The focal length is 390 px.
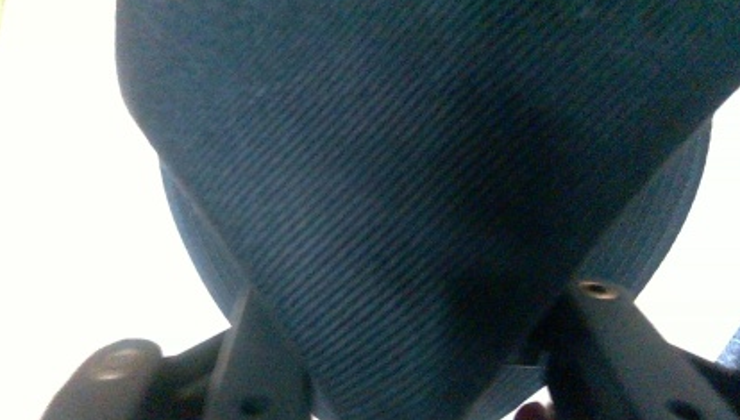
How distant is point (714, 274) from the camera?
0.180m

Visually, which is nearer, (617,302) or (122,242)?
(617,302)

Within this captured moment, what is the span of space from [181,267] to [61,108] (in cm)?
10.3

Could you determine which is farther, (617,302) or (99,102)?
(99,102)

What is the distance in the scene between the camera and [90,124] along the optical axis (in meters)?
0.200

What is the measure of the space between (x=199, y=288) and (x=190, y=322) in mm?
19

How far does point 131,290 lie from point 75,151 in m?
0.078

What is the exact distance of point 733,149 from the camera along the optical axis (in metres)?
0.175

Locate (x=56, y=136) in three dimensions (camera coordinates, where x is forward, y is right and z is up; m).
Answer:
(0.201, -0.163, 0.038)

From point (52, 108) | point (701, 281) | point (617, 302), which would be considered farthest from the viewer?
point (52, 108)

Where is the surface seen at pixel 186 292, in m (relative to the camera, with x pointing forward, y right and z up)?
(0.201, -0.095, -0.042)

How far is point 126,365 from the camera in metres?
0.059

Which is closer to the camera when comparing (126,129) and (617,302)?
(617,302)

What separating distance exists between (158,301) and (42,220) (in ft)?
0.247

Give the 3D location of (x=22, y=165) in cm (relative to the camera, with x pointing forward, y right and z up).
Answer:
(20.3, -18.2, 2.3)

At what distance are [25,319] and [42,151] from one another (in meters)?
0.090

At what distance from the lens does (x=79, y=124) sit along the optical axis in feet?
0.657

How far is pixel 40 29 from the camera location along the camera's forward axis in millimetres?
199

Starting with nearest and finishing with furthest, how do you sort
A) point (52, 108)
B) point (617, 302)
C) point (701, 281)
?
point (617, 302), point (701, 281), point (52, 108)

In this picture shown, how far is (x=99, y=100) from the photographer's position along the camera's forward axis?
19.9 centimetres

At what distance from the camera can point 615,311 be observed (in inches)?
2.74

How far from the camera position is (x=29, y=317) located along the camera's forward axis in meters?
0.207
